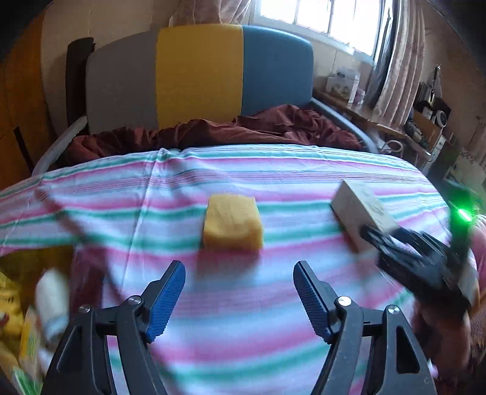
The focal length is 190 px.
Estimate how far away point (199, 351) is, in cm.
12.2
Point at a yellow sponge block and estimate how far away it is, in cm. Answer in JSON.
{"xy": [232, 226], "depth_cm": 17.3}
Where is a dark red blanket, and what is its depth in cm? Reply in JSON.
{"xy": [213, 131], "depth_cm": 34.2}
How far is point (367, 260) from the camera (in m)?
0.198
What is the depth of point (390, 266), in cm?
12.5
